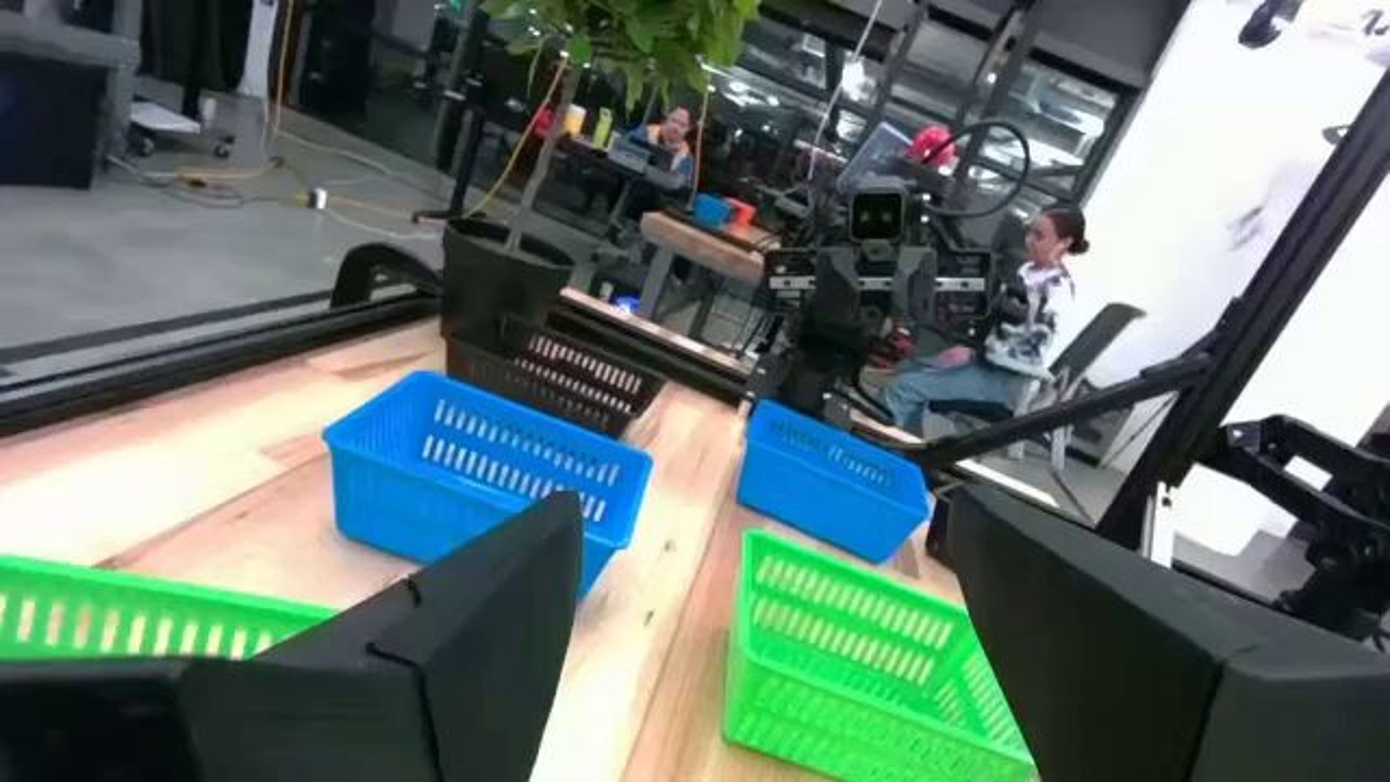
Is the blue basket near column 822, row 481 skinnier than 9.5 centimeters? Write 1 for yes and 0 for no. 0
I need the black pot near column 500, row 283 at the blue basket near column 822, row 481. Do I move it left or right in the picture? Right
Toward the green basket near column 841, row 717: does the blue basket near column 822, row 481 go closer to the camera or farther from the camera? Closer
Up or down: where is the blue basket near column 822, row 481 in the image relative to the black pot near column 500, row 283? Down
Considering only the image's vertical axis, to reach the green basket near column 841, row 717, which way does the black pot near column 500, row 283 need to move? Down
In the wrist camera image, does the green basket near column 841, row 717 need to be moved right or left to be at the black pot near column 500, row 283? Left
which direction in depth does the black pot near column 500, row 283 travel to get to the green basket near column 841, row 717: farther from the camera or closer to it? Closer
